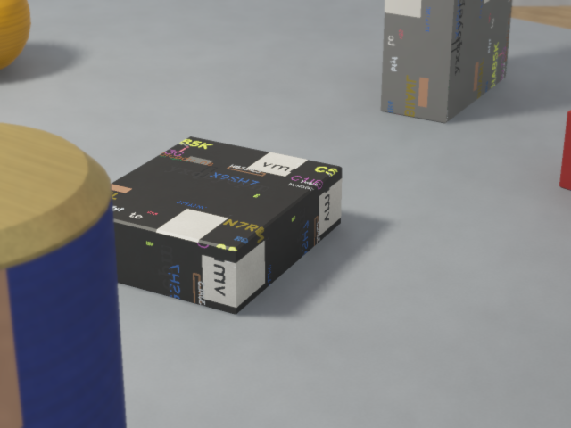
Q: Which is farther from the spot the photo was taken from, the box near (219, 220) or the spot at pixel (33, 344)? Tell me briefly.
A: The box near (219, 220) is the more distant one.
Q: Measure how far the box near (219, 220) and the spot at pixel (327, 112) are from each other. Roughly is fine. Tell me briefly.
A: About 195 millimetres, straight-line.
Q: What distance separates the spot at pixel (44, 358) from the spot at pixel (30, 366)? Roughly is fine. Tell me briefly.
A: Close to 3 millimetres.
